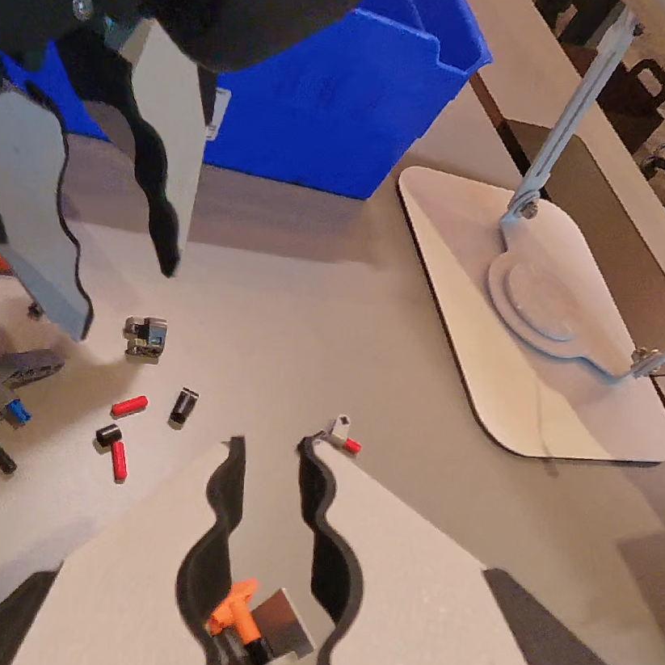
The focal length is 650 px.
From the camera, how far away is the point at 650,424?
44.6cm

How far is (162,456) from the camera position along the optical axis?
0.878 ft

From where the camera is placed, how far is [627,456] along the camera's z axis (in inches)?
16.31

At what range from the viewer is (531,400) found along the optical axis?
0.40 metres

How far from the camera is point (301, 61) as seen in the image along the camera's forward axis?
36.3 cm

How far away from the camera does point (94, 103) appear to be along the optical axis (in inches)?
9.86
